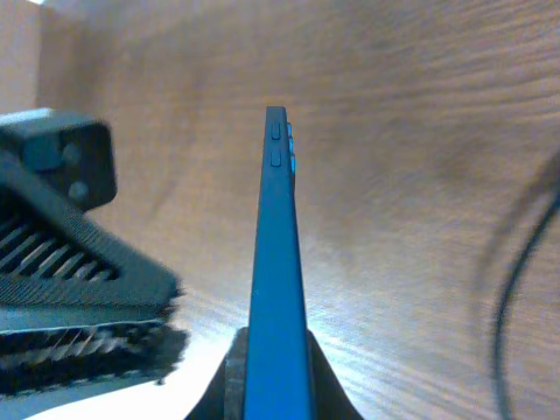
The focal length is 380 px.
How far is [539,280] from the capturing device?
15.9cm

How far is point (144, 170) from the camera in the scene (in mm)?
407

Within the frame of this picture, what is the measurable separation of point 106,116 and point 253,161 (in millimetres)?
292

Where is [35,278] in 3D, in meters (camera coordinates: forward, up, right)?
(0.097, -0.017, -0.063)

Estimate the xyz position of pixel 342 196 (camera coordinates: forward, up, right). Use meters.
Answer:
(0.230, 0.008, 0.038)

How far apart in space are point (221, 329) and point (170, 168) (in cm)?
16.1

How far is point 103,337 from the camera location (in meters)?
0.107

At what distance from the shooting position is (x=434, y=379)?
18.8 centimetres

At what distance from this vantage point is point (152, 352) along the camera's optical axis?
111 mm

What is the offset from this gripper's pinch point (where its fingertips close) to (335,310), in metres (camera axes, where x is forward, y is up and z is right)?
(0.135, -0.027, 0.033)

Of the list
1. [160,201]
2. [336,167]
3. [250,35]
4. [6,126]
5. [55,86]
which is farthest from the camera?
[55,86]

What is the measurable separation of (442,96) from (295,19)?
126mm

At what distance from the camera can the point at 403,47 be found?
0.207 meters

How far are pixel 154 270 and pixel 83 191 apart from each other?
97 mm

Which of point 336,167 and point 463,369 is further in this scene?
point 336,167

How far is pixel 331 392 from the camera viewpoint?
0.062m

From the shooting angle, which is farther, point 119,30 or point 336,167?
point 119,30

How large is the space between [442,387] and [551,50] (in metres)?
0.162

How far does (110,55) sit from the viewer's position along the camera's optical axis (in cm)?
48.1

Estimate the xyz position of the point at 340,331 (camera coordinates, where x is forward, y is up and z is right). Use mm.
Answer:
(228, -73, 36)

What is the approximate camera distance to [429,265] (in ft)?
0.629

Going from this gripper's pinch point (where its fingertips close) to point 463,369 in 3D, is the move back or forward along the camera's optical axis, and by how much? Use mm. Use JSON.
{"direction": "forward", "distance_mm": 84}

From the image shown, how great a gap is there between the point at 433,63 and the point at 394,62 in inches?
0.89

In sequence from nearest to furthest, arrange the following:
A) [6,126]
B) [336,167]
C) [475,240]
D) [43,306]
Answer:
[43,306] < [6,126] < [475,240] < [336,167]

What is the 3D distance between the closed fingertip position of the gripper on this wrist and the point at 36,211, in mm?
81

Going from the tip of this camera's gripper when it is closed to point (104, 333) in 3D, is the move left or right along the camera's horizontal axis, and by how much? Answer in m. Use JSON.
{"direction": "left", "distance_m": 0.050}

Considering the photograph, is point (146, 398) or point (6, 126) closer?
point (6, 126)
